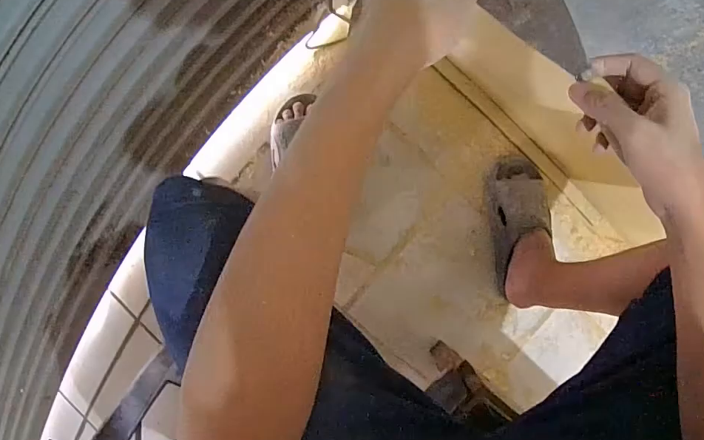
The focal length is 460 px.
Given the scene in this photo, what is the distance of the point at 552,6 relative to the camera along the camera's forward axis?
315mm

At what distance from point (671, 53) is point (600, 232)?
525mm

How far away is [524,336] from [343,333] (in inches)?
22.89

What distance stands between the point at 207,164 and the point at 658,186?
0.709 m

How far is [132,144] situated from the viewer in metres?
0.598

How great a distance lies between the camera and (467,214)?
797 mm

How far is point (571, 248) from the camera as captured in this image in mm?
818

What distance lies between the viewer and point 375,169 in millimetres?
802

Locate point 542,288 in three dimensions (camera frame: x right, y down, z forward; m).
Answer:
(0.312, 0.114, 0.700)

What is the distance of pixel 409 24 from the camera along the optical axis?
0.228m

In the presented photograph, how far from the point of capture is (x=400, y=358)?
0.800m

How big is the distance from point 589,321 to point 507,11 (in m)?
0.696

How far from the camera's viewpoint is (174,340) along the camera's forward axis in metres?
0.257

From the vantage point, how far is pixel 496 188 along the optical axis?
747mm

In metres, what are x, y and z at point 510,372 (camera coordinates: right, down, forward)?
(0.294, 0.292, 0.796)

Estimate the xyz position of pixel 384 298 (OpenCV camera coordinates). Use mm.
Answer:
(56, 140, 808)
